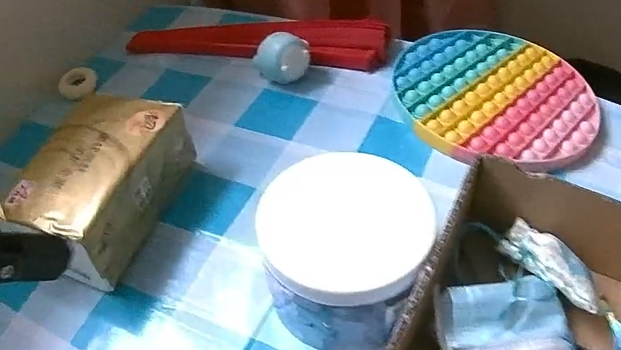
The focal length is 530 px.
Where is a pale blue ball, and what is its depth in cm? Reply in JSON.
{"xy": [282, 55], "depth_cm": 42.9}
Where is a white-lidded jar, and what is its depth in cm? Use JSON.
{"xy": [345, 223], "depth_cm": 27.6}
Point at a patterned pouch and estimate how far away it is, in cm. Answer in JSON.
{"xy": [546, 257], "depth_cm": 29.0}
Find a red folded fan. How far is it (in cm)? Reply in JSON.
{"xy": [222, 41], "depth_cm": 48.6}
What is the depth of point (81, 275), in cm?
32.6
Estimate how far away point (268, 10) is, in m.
0.671
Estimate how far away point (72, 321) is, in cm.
32.0
